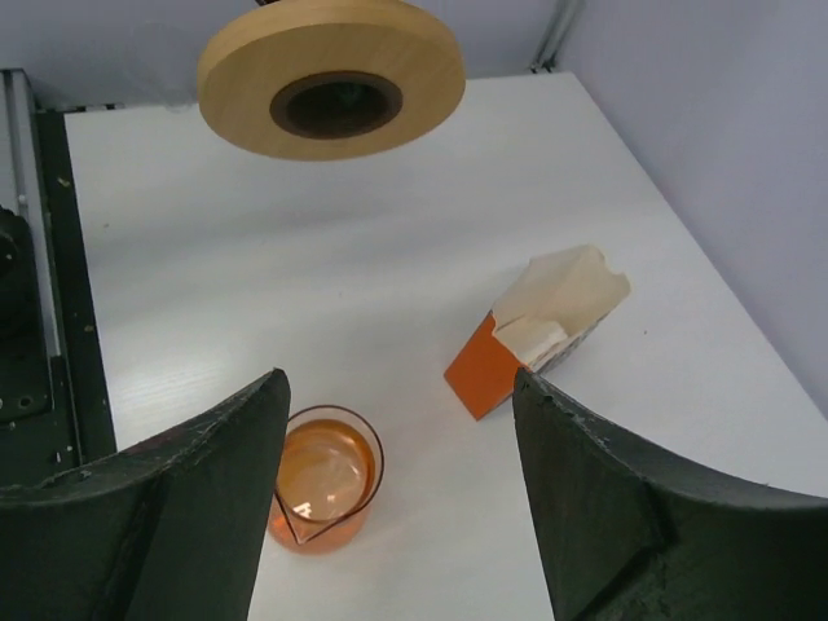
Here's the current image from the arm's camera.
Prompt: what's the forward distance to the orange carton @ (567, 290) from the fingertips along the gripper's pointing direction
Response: approx. 233 mm

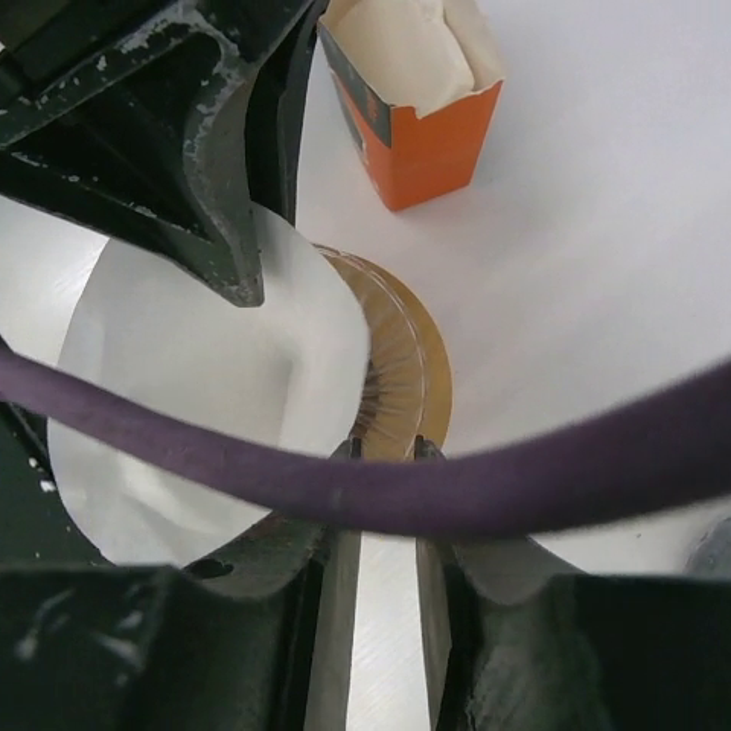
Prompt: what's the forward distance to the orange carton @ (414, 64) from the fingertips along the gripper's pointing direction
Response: approx. 236 mm

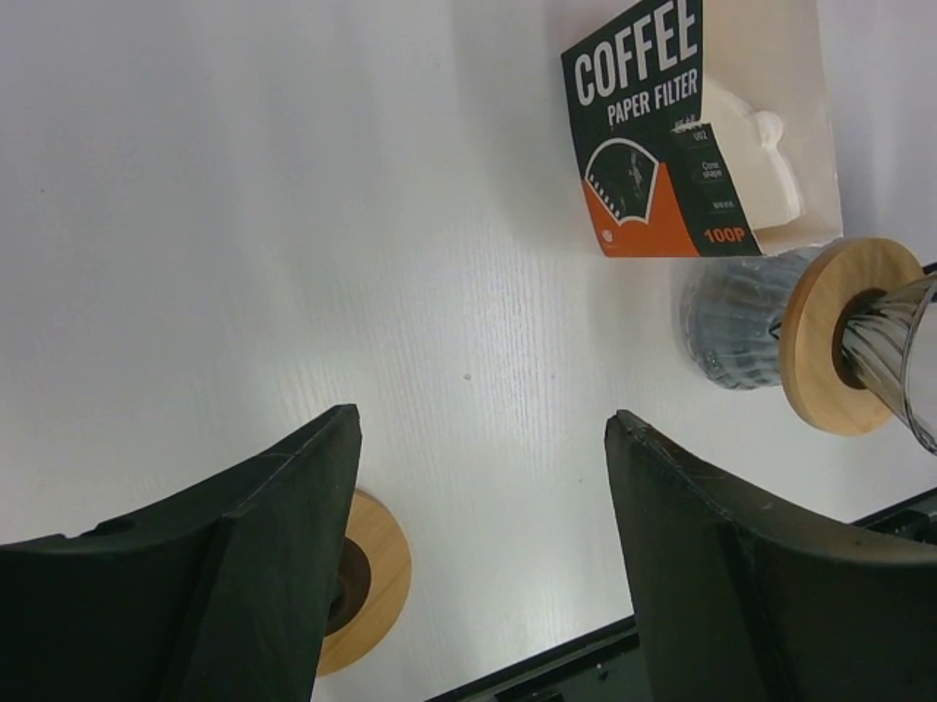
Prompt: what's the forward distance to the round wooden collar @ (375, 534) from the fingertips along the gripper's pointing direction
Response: approx. 55 mm

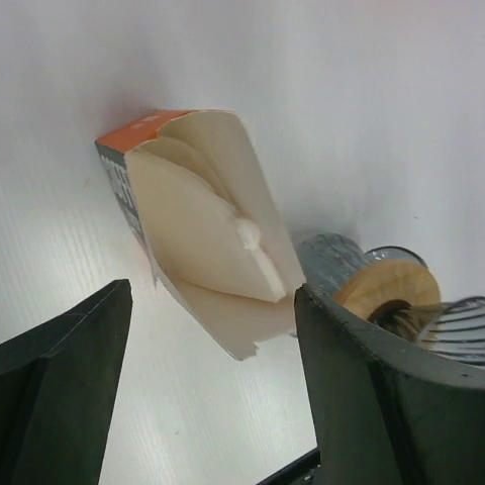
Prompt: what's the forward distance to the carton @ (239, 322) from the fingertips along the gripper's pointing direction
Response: approx. 35 mm

